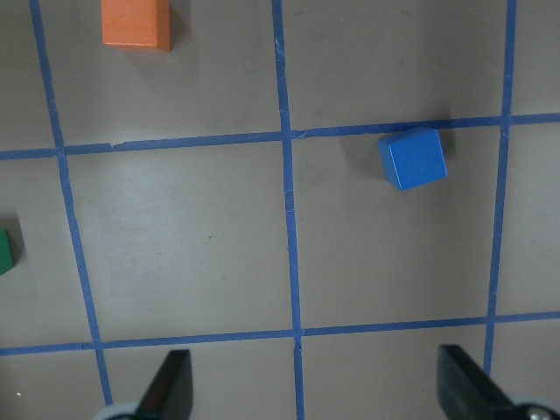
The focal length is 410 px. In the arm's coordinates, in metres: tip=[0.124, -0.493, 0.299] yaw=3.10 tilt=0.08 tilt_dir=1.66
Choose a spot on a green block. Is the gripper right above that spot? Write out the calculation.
Green block: at (6, 262)
Where the gripper would land: (289, 211)
Error right in the picture ≈ -0.322 m
Error up in the picture ≈ -0.050 m
Picture right, in the arm's axes = (cos(yaw), sin(yaw)) = (cos(3.10), sin(3.10)) = (-0.999, 0.042)
Picture up, in the arm's axes = (-sin(yaw), cos(yaw)) = (-0.042, -0.999)
Move = error right * picture right + error up * picture up = -0.322 * (-0.999, 0.042) + (-0.050) * (-0.042, -0.999) = (0.324, 0.036) m
New position = tip + move = (0.124, -0.493) + (0.324, 0.036) = (0.448, -0.457) m
Distance to move = sqrt(0.324^2 + 0.036^2) = 0.326 m
Lined up (within 0.02 m)? 0.326 >= 0.02, so no
